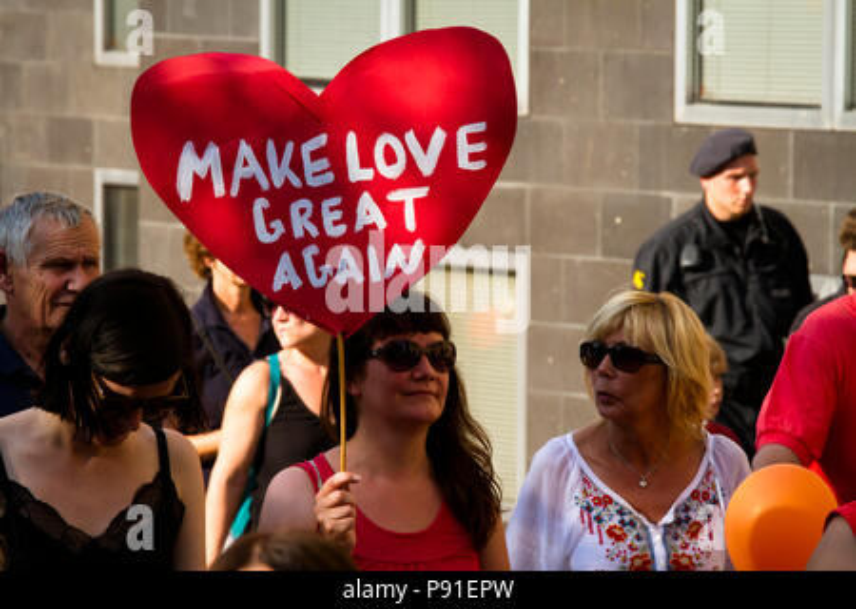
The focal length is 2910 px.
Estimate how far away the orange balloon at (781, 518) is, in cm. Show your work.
Edge pixels: (727, 506), (837, 506)
Real span ≈ 22.6 cm
Span in pixels = 837 - 727 = 110 px
Depth = focal length * real span / span in pixels = 2910 * 22.6 / 110 = 597.9 cm
